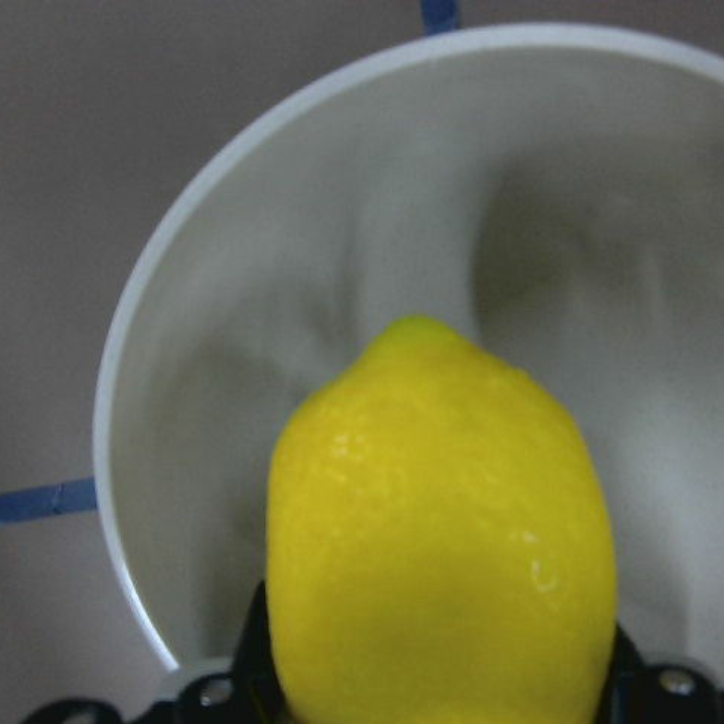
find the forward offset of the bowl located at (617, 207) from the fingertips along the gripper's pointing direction About 0.037 metres, forward only.
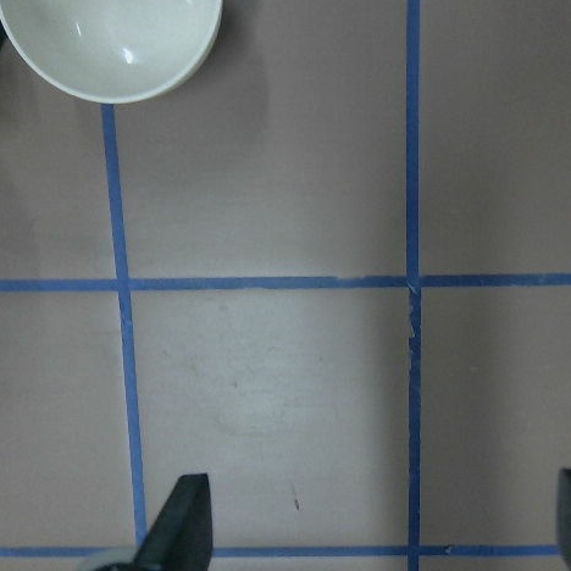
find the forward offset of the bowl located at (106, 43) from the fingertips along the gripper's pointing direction About 0.297 metres, forward only.
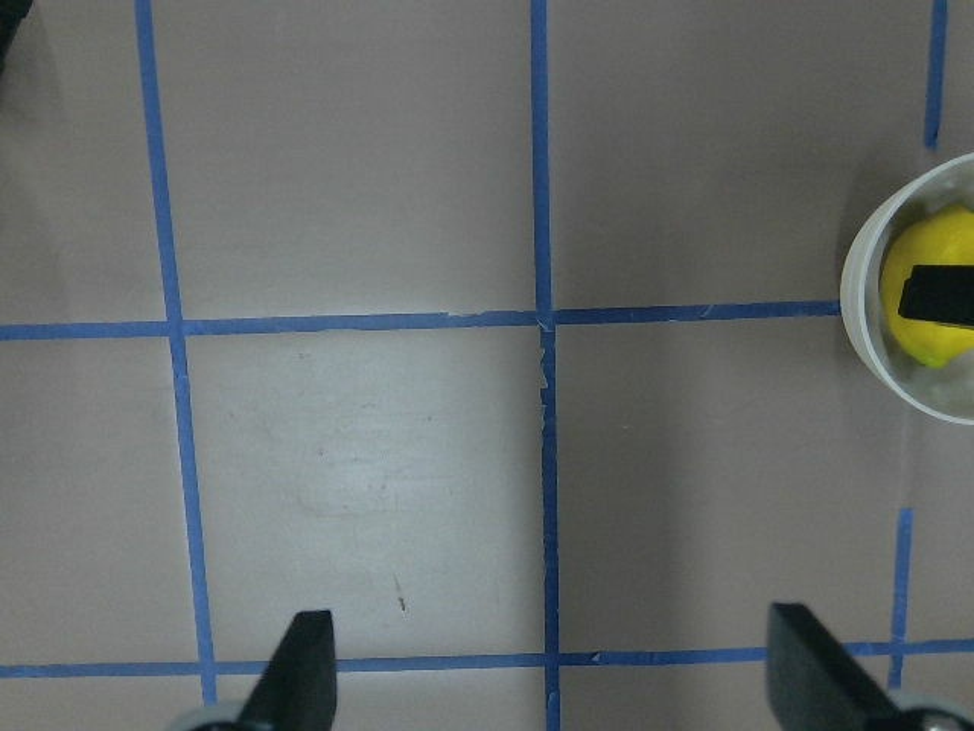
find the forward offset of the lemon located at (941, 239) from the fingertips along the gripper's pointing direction About 0.252 metres, forward only.
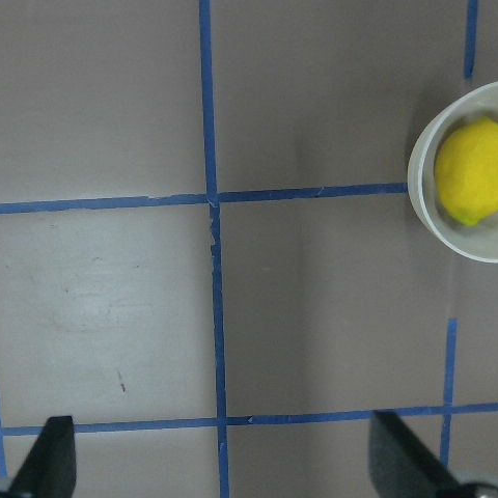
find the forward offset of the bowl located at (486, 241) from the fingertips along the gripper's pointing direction About 0.291 metres, forward only.
